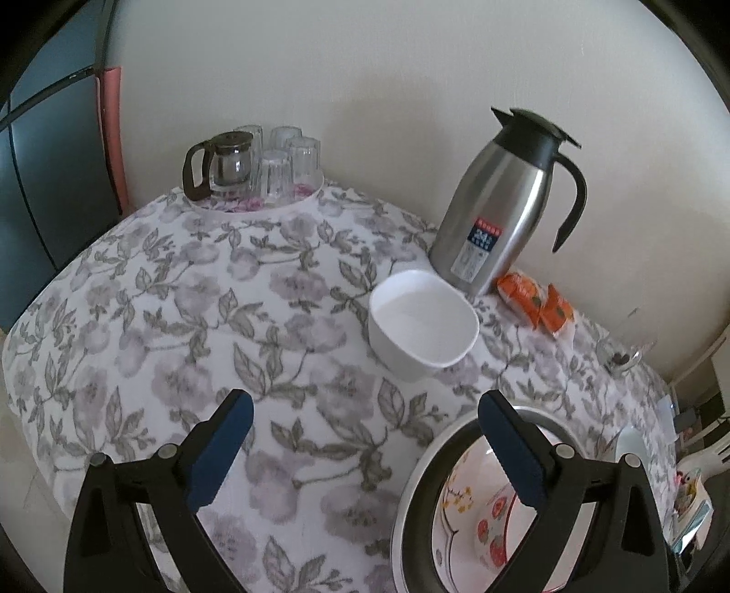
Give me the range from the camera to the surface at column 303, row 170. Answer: Roughly 44.3 centimetres
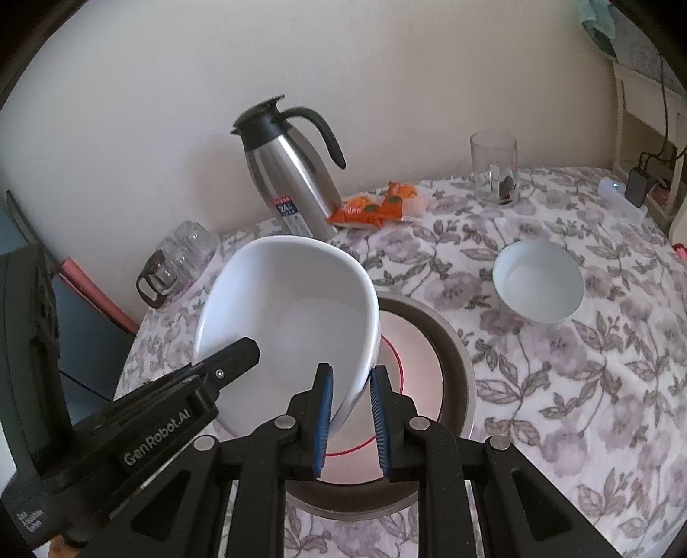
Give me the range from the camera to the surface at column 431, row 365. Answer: Roughly 21.8 centimetres
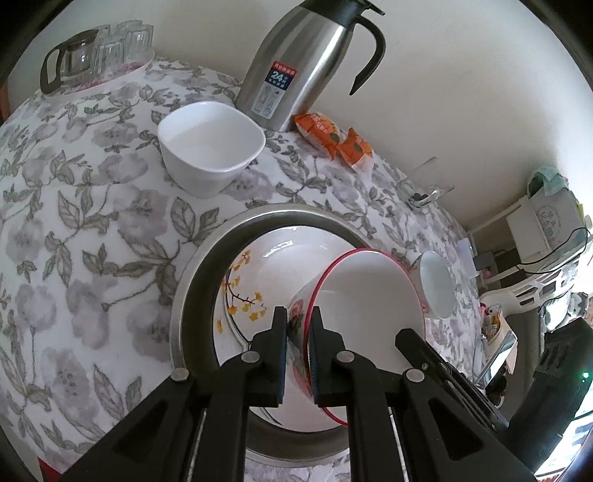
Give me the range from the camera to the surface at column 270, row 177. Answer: Roughly 29.3 centimetres
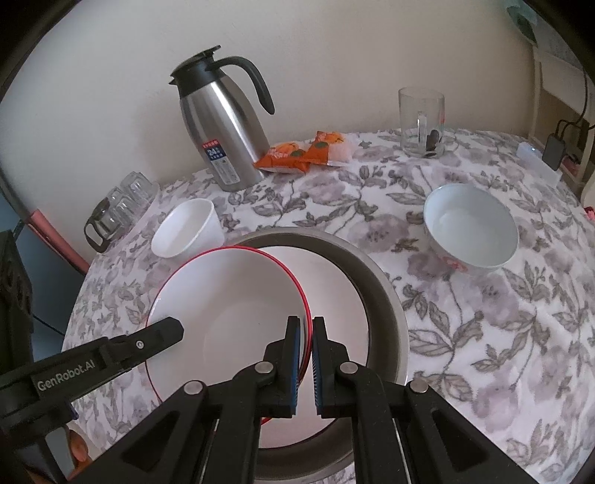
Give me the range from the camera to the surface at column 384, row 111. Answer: Roughly 40.6 centimetres
